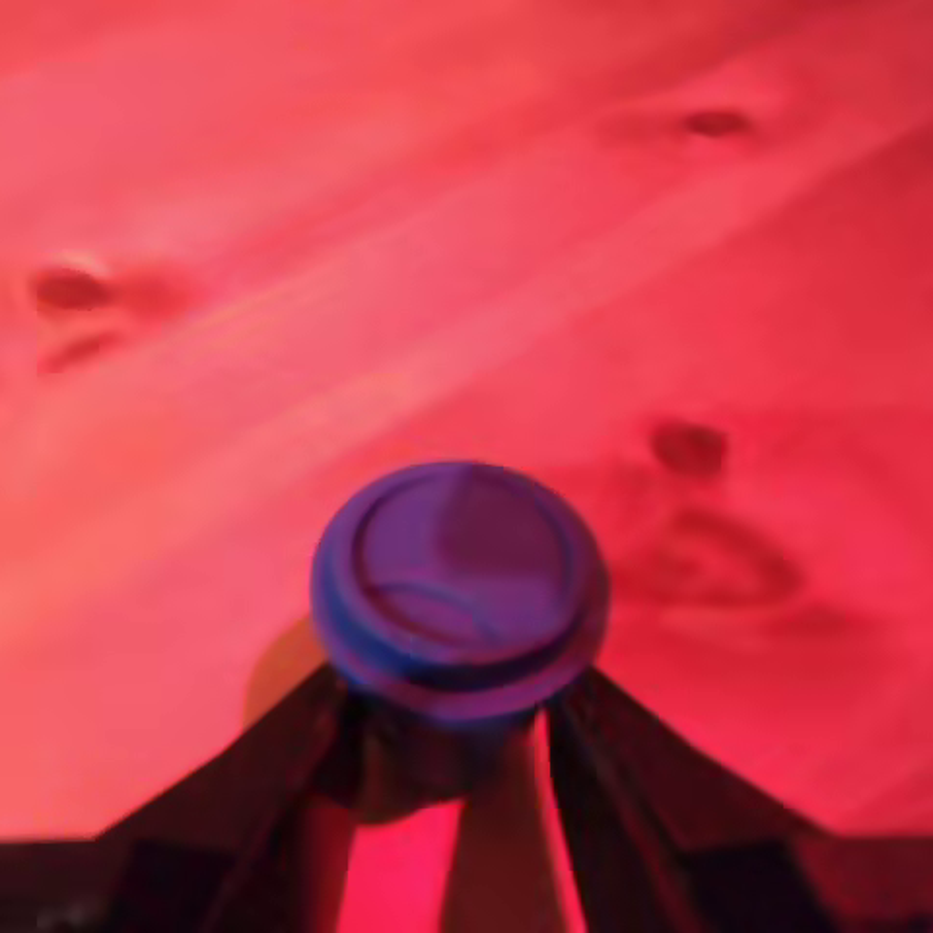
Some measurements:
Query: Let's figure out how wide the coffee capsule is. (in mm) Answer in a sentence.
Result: I'd estimate 33 mm.
